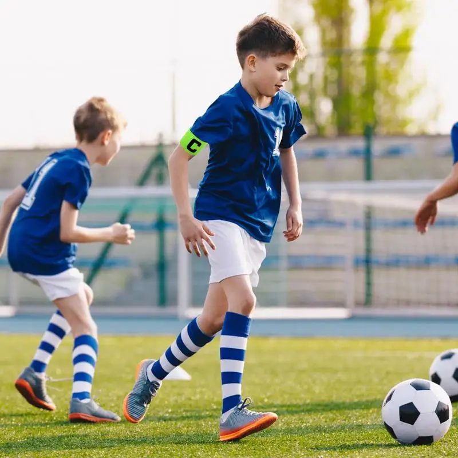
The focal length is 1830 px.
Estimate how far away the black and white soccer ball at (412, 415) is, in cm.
651.5
